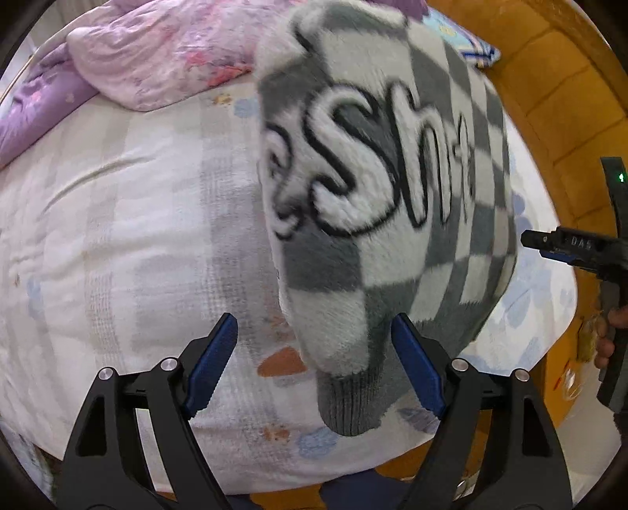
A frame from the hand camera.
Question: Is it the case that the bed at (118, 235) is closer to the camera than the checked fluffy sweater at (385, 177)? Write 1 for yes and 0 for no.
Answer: 0

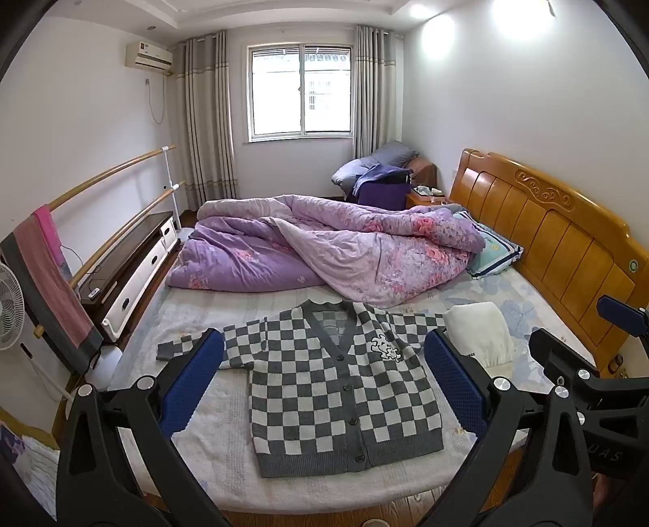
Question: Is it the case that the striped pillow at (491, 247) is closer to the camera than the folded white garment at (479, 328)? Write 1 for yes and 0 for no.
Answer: 0

